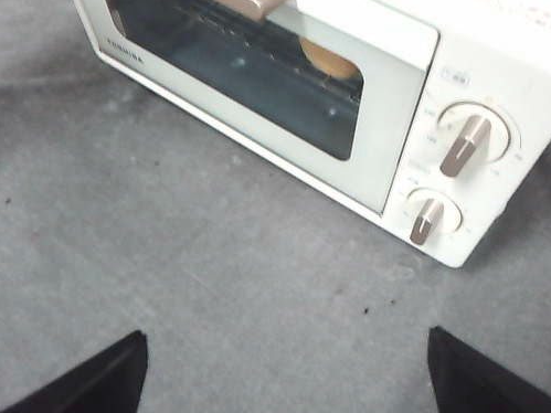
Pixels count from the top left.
**Depth of the spot at (226, 288) from the viewer? (Unit: cm) Tell me briefly.**
Close to 37.0 centimetres.

**need distance the spot at (369, 158) to the spot at (473, 254)
(Unit: cm) Tell me briefly.**
Close to 12.9 centimetres.

**Checking: how far is the spot at (63, 281) from my camera right now? (Unit: cm) Tell me briefly.**
Looks like 37.3 centimetres.

**What's the 3D distance the spot at (104, 339) to the spot at (63, 281)? (Unit: cm) Answer in a sentence.**
It's about 5.8 centimetres.

**Depth reading at the spot at (296, 323)? (Unit: cm) Tell me briefly.**
Depth: 35.5 centimetres.

